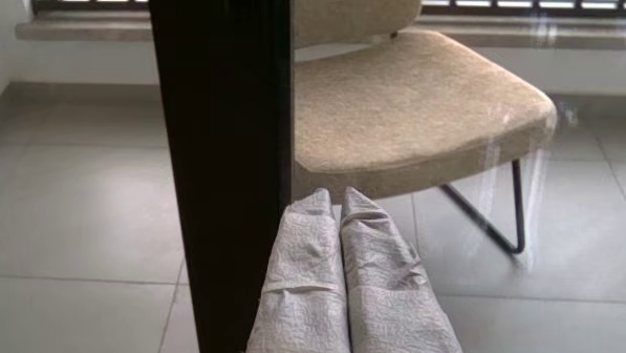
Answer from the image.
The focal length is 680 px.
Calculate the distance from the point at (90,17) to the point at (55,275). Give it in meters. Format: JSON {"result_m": 0.88}
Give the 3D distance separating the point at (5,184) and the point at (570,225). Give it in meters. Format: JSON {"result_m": 1.50}
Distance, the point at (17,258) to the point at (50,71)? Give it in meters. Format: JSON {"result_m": 0.75}
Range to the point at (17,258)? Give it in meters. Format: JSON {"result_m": 1.63}
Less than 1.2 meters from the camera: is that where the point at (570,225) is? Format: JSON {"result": false}
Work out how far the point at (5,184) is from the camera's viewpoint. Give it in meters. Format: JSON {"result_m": 1.85}
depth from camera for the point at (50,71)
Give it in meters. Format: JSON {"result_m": 2.15}
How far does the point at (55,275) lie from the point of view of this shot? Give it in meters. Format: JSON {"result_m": 1.59}
